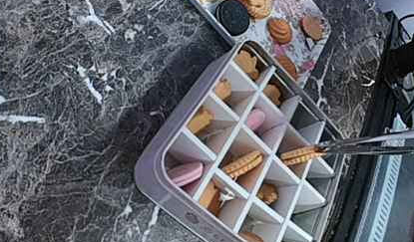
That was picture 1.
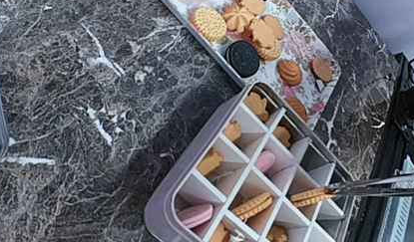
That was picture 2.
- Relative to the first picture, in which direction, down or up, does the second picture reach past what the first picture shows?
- up
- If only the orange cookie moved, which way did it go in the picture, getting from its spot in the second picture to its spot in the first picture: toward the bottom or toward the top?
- toward the top
